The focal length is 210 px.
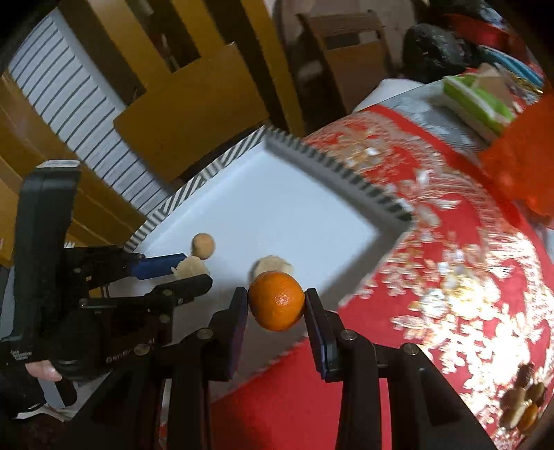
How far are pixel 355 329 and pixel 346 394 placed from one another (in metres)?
0.119

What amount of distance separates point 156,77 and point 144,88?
0.043 meters

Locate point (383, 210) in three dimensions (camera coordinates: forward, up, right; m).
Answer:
(0.177, 0.026, 0.102)

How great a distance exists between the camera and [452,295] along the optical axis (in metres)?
0.138

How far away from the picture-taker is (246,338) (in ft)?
0.582

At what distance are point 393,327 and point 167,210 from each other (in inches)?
11.27

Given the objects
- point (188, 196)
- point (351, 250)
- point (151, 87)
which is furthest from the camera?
point (151, 87)

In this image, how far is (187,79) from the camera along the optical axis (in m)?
0.408

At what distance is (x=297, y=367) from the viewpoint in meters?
0.156

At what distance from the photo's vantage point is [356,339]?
7.4 centimetres

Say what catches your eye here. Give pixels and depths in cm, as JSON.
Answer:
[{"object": "tray", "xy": [277, 208], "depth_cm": 23.5}, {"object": "orange mandarin", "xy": [277, 304], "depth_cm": 10.5}]

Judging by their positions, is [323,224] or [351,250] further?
[323,224]

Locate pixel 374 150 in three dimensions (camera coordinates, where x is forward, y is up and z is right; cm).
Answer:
(23.8, 11.5, 13.3)

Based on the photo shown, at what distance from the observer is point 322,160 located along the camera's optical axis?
0.705 ft

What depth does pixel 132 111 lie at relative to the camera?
392 millimetres

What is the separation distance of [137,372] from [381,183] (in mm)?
258

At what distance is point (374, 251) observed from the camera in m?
0.180

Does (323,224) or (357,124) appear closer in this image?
(323,224)
